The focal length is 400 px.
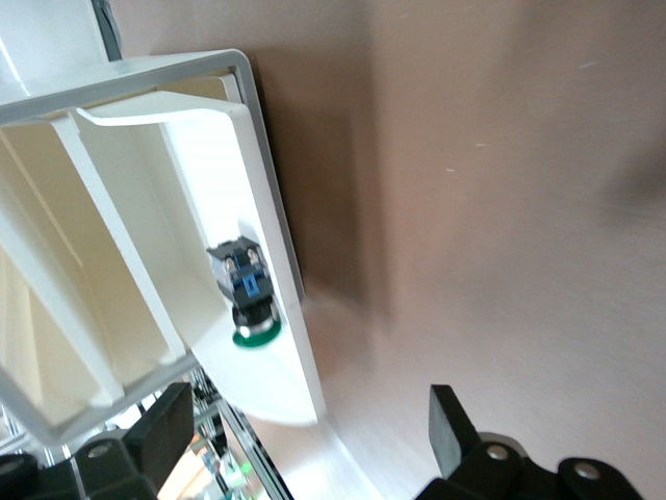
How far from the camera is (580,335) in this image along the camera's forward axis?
8.06 inches

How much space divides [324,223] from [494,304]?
0.586 feet

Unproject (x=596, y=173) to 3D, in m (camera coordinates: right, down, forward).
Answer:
(0.109, -0.034, 0.167)

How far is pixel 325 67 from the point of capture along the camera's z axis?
0.920 feet

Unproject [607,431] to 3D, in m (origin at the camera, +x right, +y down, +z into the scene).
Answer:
(0.146, 0.095, 0.215)

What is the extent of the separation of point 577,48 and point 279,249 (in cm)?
18.1

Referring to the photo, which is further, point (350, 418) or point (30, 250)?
point (350, 418)

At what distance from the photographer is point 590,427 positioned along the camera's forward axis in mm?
223

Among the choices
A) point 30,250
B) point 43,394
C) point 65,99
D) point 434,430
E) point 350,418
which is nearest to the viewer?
point 434,430

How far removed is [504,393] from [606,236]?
13.9cm

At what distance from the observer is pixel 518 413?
26.6 cm

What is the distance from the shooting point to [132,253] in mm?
353

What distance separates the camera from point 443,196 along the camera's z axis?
24.1cm

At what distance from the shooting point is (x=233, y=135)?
0.21m

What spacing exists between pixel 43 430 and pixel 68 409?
2.5 centimetres

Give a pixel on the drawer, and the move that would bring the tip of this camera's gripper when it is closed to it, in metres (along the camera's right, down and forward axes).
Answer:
(276, 251), offset (-0.027, -0.064, 0.090)

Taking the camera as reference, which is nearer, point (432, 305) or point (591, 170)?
point (591, 170)

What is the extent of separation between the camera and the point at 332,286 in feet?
1.36
